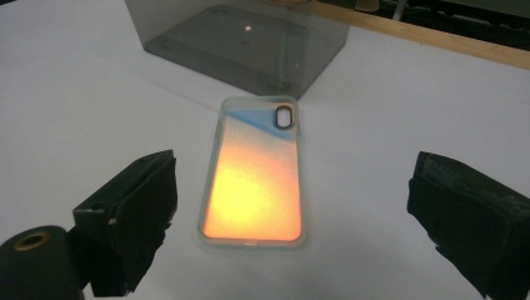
**In this image, is the phone case narrower than 4.2 inches? Return a boolean.**
true

